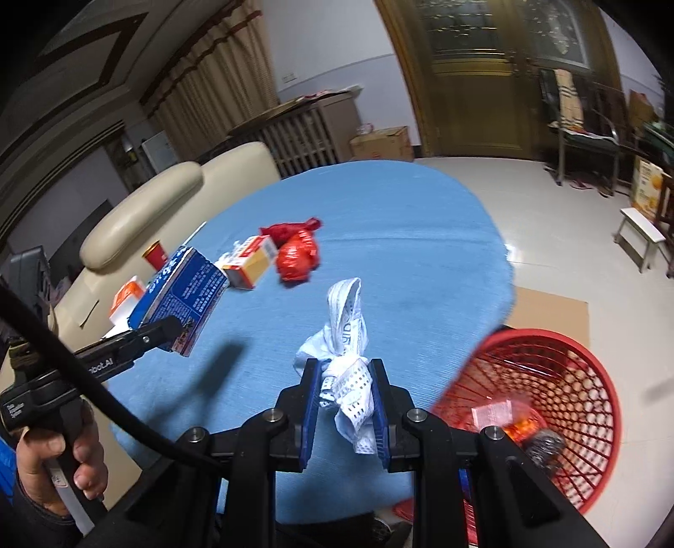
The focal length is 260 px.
Input: Work out how far the point at (354, 124) is from the camera's viewpoint. I need it in cm.
Output: 205.8 centimeters.
Input: Work out how far the point at (253, 130) is from the camera's viewpoint. I need it in cm.
Output: 197.5 centimeters.
Input: Work out how far the point at (234, 324) is from the camera's viewpoint. I need it in cm.
Output: 33.6 centimeters.
Input: Work out how far the point at (472, 347) is from the camera's viewpoint. I need it in cm.
Output: 21.2 centimeters.
Input: Work out how far the point at (236, 393) is from the camera's viewpoint. I need it in cm.
Output: 25.2 centimeters.
Input: Work out how far the point at (276, 90) is from the camera's viewpoint. I need it in cm.
Output: 215.8 centimeters.
Input: Estimate depth: the point at (256, 511). I need it in cm.
Output: 3.9 centimeters.
Input: Checking: how far is the point at (354, 124) from the point at (253, 130) in cm?
Output: 95.3 centimeters.
